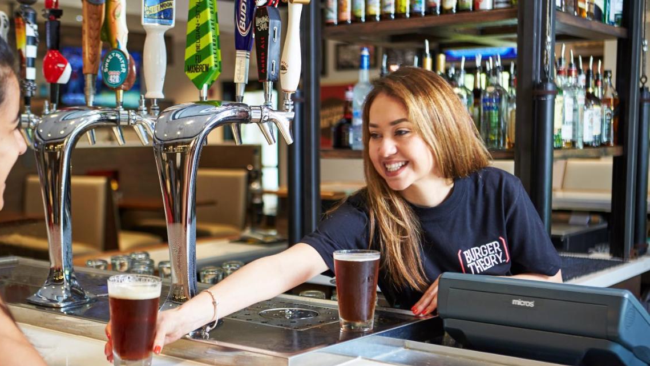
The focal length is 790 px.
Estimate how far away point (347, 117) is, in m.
2.676
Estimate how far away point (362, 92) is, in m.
2.531
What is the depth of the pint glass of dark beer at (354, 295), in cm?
126.7
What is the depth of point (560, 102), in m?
2.307
